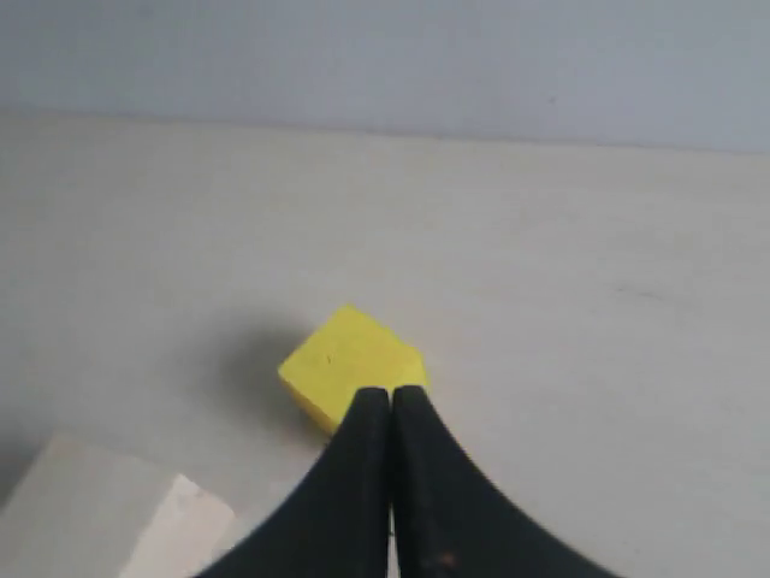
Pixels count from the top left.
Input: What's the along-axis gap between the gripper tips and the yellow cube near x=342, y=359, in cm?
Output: In the gripper's forward direction, the gap from the tips to the yellow cube near x=342, y=359 measures 19.6 centimeters.
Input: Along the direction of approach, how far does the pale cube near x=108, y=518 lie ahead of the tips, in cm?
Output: The axial distance from the jaws to the pale cube near x=108, y=518 is 11.8 centimeters.
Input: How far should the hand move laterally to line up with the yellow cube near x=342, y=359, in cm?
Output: To line the gripper up with the yellow cube near x=342, y=359, it needs to move 2.3 centimeters to the left.
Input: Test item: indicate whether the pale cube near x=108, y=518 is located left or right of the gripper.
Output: With the gripper as reference, the pale cube near x=108, y=518 sits to the left.
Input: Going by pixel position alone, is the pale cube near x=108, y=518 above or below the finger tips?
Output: In the image, the pale cube near x=108, y=518 is below the finger tips.
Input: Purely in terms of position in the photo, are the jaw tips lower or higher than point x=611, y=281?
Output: In the photo, the jaw tips appear lower than point x=611, y=281.
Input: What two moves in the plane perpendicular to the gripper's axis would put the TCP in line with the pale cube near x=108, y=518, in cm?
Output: In gripper coordinates, pointing the fingers straight at the pale cube near x=108, y=518 calls for a shift of 12.6 centimeters to the left and 13.1 centimeters down.
